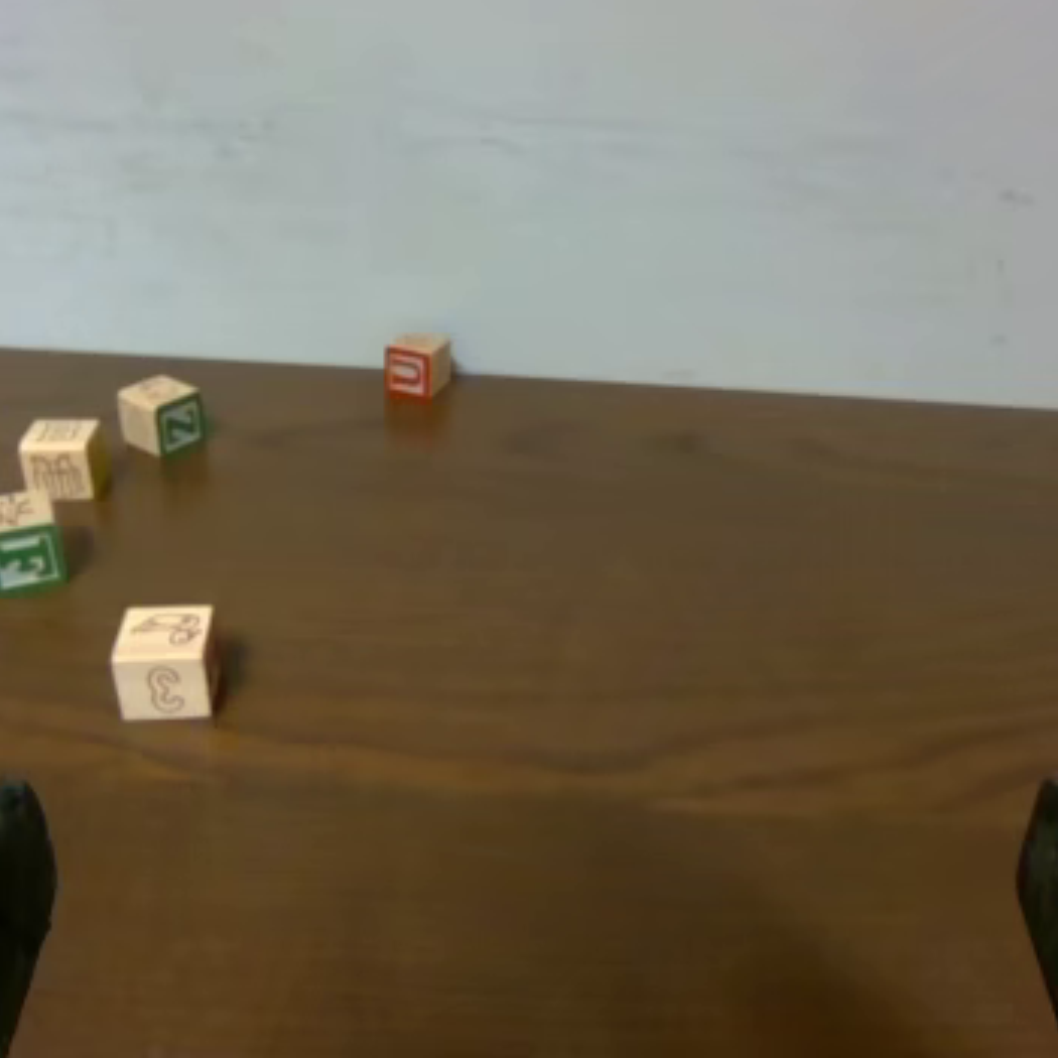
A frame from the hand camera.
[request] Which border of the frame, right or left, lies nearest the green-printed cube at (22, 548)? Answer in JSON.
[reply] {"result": "left"}
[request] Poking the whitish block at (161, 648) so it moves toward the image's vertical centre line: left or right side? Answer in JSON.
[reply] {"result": "left"}
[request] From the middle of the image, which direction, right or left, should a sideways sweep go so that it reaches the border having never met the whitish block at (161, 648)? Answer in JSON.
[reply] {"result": "right"}
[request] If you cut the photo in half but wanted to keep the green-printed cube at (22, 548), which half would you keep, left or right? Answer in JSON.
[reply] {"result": "left"}
